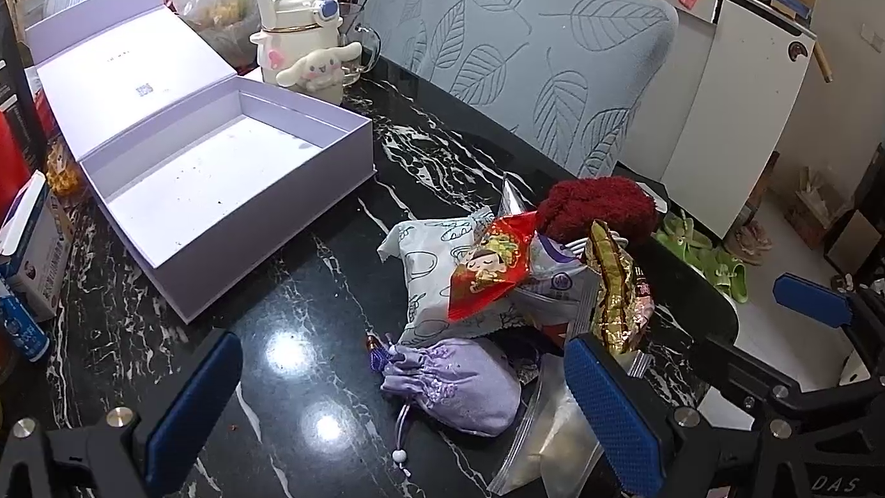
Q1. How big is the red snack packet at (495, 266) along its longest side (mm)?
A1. around 75 millimeters

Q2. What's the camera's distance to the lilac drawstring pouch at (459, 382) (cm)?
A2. Somewhere near 19.0 centimeters.

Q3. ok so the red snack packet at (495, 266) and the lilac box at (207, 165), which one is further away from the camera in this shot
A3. My answer is the lilac box.

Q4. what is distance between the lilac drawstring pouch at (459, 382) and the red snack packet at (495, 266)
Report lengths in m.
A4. The distance is about 0.063 meters.

